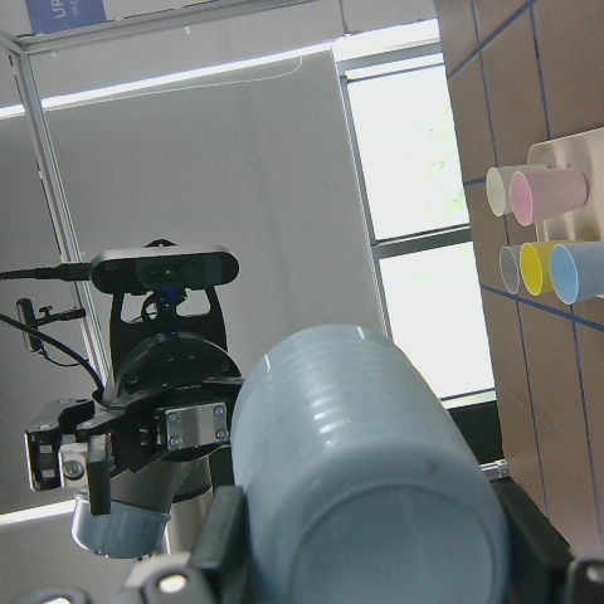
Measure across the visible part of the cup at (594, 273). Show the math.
Physical size ≈ 6.4 cm
Edges: (589, 242), (599, 294)
Apparent size = √((599 − 589)² + (294 − 242)²) = 53 px
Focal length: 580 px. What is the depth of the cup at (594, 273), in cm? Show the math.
Depth = focal length × physical size ÷ apparent size = 580 × 6.4 ÷ 53 = 70.0 cm
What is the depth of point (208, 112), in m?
2.228
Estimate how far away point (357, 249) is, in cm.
235.9
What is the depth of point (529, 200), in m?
0.802
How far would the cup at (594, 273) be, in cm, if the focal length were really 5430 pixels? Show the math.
Depth = focal length × physical size ÷ apparent size = 5430 × 6.4 ÷ 53 = 655.7 cm
